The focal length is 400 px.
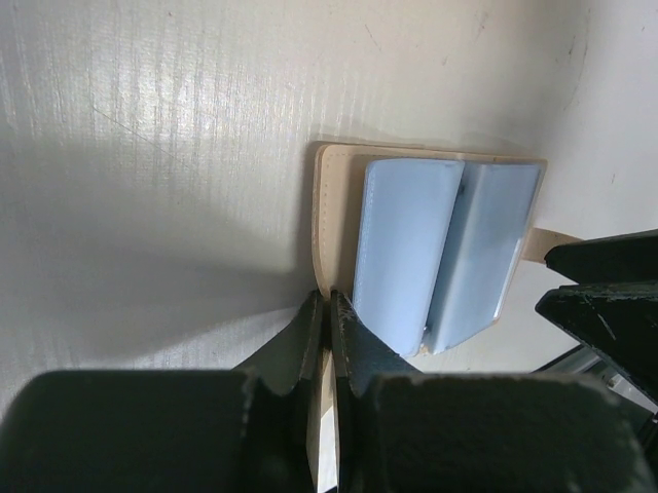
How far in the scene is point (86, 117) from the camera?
3.46 inches

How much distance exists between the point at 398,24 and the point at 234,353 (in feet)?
0.40

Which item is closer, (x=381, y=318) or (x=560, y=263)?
(x=381, y=318)

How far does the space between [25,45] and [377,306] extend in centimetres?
12.8

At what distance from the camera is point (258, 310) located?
137 mm

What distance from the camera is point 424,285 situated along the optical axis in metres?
0.17

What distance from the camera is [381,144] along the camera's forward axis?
0.471 feet

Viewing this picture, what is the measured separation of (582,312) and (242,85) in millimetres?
152

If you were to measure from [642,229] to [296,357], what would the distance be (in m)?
0.44

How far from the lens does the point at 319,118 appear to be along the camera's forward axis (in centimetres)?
12.4

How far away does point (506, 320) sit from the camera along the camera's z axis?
0.27 metres

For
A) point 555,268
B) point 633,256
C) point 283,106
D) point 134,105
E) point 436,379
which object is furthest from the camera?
point 555,268

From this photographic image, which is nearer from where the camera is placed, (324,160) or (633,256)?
(324,160)

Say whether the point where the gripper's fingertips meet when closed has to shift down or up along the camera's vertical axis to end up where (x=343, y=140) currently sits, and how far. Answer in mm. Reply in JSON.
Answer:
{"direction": "up", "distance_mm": 54}

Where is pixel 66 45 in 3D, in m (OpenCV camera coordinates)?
(-0.054, -0.042, 0.082)

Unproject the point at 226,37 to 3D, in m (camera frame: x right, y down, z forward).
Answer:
(-0.026, -0.054, 0.100)

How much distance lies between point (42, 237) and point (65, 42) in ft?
0.14

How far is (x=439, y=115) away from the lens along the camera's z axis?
157 mm

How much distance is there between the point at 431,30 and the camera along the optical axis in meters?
0.14

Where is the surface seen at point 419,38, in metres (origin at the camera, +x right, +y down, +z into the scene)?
(0.030, -0.074, 0.138)

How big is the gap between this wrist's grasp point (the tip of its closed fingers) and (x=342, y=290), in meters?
0.007

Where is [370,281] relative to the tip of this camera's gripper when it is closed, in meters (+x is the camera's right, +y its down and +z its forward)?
(0.016, -0.006, 0.001)

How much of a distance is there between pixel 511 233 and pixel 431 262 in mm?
65

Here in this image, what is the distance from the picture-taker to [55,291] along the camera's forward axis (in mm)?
96

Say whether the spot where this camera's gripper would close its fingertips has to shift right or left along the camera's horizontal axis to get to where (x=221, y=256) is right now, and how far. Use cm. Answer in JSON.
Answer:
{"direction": "left", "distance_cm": 3.1}

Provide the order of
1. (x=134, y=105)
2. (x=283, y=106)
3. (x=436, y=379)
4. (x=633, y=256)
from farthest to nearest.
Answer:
(x=633, y=256), (x=283, y=106), (x=134, y=105), (x=436, y=379)

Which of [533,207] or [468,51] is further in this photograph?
[533,207]
